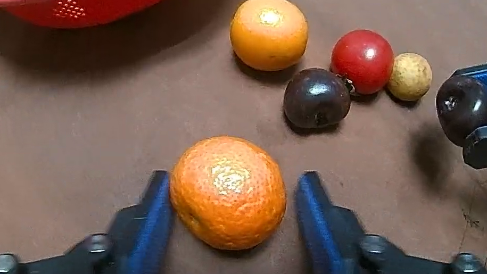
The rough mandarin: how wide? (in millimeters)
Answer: 38
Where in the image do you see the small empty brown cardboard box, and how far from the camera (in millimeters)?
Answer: Not found.
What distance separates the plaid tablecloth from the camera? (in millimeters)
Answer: Not in this picture.
